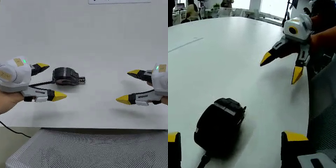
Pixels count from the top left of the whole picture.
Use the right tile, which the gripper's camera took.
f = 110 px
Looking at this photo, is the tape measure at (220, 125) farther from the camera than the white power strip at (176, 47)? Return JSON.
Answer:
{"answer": false}
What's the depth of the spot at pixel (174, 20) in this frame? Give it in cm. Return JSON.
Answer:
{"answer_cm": 228.5}
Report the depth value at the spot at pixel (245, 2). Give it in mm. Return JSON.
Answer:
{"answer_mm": 4597}
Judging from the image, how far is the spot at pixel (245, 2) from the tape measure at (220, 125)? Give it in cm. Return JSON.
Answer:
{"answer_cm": 628.0}
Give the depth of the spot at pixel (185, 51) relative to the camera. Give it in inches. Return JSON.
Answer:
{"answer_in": 14.9}
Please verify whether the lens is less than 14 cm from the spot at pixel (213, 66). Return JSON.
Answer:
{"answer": false}
